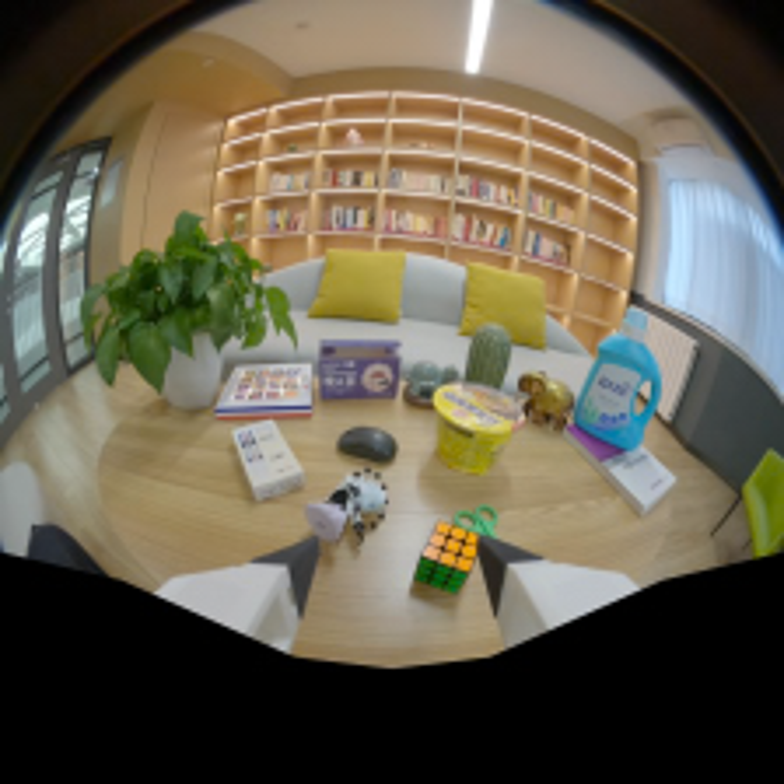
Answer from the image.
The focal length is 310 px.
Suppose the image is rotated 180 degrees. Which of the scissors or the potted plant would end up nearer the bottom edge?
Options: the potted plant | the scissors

the potted plant

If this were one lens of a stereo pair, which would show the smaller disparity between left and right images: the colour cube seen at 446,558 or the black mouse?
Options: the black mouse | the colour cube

the black mouse

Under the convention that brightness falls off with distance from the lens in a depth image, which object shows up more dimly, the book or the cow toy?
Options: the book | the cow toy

the book

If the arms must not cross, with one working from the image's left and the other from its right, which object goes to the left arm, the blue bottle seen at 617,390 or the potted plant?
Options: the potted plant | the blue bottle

the potted plant

